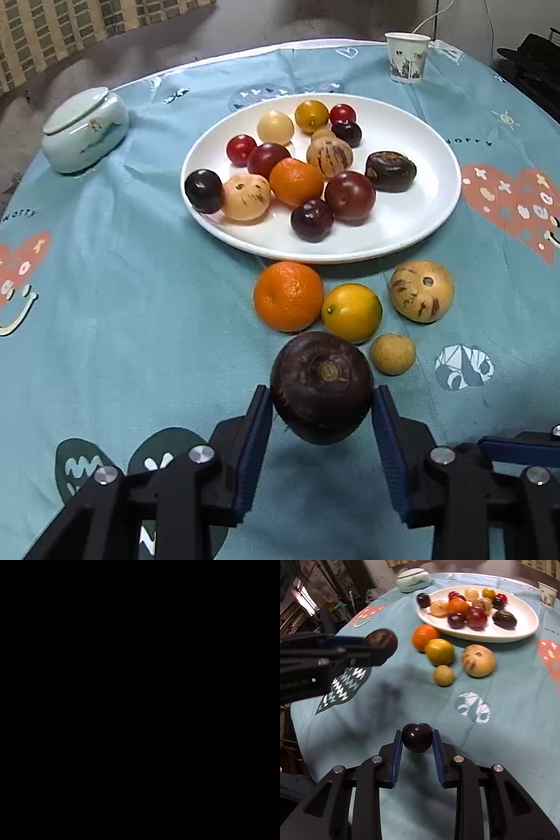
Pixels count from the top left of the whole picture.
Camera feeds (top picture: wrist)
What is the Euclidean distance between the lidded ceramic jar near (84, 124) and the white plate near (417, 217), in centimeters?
approximately 40.6 cm
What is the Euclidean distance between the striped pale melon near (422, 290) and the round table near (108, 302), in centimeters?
approximately 24.2 cm
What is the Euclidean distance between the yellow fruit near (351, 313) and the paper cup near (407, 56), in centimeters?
approximately 44.1 cm
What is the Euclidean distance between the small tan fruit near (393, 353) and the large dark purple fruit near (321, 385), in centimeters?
approximately 9.0 cm
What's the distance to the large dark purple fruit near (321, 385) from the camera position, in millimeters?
approximately 115 mm
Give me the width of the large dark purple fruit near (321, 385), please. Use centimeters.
approximately 4.2 cm
